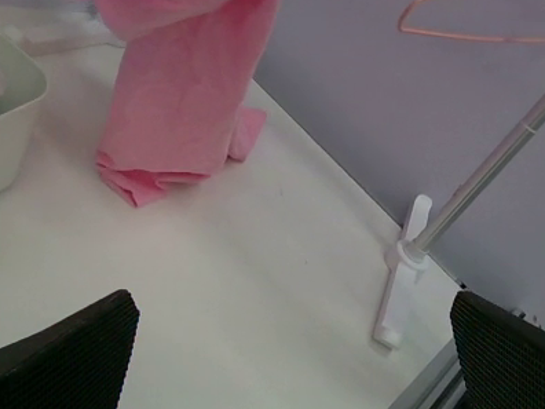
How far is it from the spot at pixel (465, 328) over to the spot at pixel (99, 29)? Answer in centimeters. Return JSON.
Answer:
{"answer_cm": 75.6}
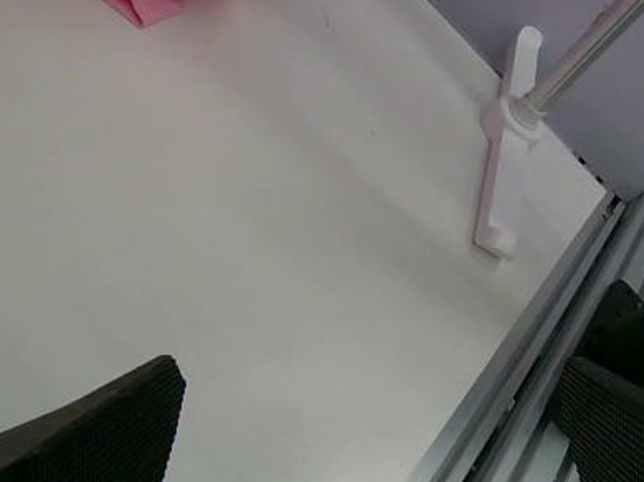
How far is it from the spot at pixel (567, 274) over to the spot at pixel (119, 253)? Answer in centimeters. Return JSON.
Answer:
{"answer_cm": 38.3}
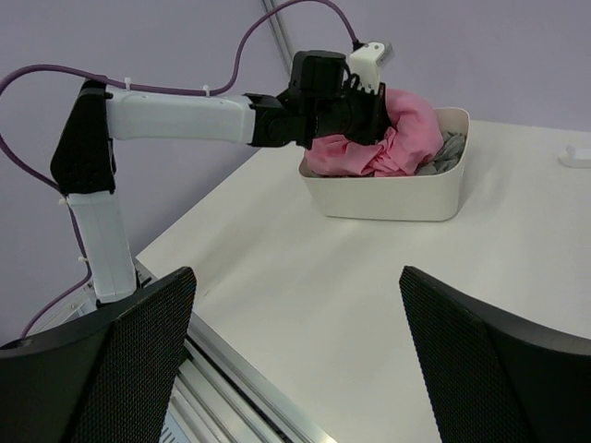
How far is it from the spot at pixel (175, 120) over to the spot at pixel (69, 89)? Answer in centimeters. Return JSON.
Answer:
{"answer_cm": 43.2}
